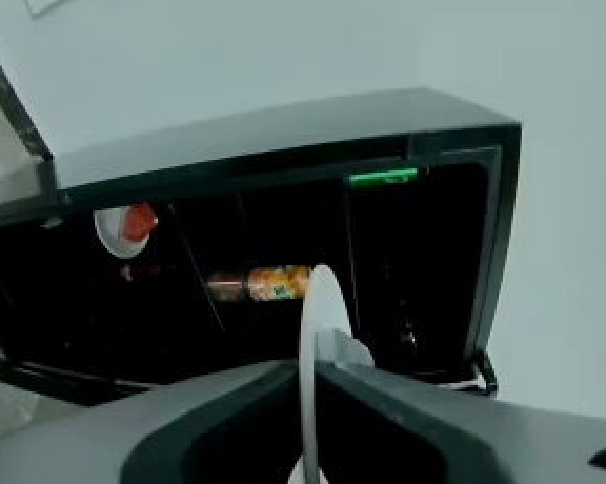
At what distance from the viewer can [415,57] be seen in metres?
0.49

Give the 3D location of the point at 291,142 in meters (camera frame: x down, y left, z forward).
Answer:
(-0.096, 0.011, 0.294)

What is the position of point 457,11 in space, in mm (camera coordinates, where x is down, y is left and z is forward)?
(-387, -266, 428)

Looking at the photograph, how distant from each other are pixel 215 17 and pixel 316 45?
0.611 ft

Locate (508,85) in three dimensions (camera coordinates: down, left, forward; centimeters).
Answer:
(-29.3, -39.4, 50.1)

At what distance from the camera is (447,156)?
0.864 feet

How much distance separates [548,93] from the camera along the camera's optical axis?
0.50m

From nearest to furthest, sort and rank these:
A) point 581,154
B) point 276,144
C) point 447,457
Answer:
point 447,457, point 276,144, point 581,154

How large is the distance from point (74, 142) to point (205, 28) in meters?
0.45

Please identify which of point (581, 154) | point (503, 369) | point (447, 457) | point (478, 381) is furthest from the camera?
point (503, 369)

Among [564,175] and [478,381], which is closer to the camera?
[478,381]

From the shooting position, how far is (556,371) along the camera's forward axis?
0.68 meters

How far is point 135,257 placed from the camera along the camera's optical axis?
26.54 inches

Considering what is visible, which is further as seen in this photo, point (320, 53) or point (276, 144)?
point (320, 53)

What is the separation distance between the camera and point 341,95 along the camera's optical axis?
549 millimetres

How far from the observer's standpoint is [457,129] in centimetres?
25.2

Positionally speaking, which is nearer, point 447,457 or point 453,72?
point 447,457

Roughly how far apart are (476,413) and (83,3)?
772 mm

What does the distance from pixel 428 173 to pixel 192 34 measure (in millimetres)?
473

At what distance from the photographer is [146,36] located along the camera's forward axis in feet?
1.60

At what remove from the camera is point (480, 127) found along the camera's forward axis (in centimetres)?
24.8

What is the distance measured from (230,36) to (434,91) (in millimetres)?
370

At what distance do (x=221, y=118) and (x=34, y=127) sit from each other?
52.3 cm
